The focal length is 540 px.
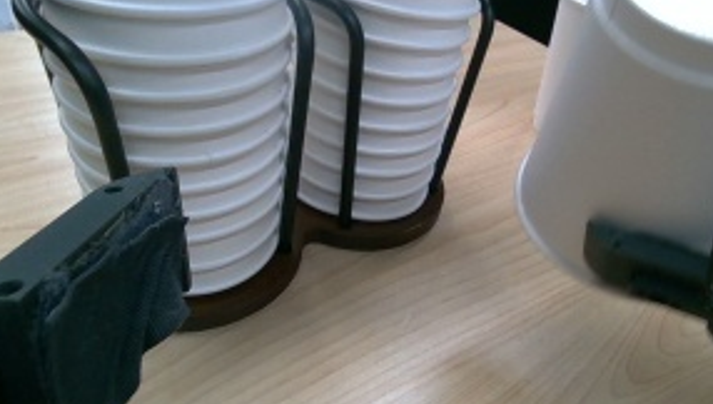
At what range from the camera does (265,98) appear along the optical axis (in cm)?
20.1

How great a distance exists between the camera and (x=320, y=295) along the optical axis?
0.267 m

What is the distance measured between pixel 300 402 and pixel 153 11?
0.155 meters

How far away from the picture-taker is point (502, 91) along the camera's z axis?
0.476 meters

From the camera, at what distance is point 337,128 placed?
0.260 meters

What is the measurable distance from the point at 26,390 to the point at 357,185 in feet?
0.718

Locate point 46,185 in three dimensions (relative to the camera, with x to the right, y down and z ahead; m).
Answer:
(-0.170, -0.009, 0.307)

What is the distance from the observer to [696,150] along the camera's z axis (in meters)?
0.144

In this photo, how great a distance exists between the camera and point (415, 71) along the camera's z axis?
0.242m

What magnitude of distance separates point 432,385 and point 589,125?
0.431ft

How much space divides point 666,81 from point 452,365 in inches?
6.11

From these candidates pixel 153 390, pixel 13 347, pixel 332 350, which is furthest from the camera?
pixel 332 350

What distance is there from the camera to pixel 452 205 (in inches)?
13.21

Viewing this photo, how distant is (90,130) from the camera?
0.191 meters

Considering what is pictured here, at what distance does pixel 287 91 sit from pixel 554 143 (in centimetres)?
10.5

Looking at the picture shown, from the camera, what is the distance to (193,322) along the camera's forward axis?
238mm

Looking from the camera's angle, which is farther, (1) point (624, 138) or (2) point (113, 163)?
(2) point (113, 163)

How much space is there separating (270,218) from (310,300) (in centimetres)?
4.7

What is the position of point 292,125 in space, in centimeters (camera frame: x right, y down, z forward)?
(-2.6, -3.2, 22.8)

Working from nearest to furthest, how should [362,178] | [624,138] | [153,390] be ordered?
[624,138] < [153,390] < [362,178]

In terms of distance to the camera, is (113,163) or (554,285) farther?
(554,285)

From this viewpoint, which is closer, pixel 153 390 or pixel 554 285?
pixel 153 390

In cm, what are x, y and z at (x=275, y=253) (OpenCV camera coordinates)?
(-3.9, 2.5, 26.7)
